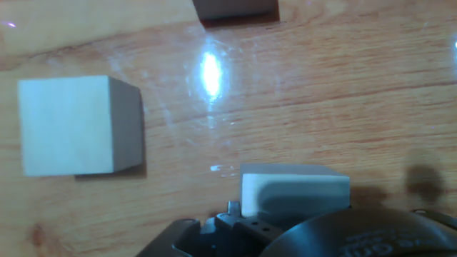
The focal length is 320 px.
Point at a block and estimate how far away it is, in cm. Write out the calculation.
Location: (81, 116)
Opposite edges: (78, 77), (83, 173)
Size in pixels = √((83 − 78)² + (173 − 77)²) = 96 px
True size ≈ 6.0 cm
Depth = focal length × true size / size in pixels = 320 × 6.0 / 96 = 20.0 cm
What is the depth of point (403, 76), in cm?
25.4
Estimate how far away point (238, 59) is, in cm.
25.8
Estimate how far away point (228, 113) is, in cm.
25.9
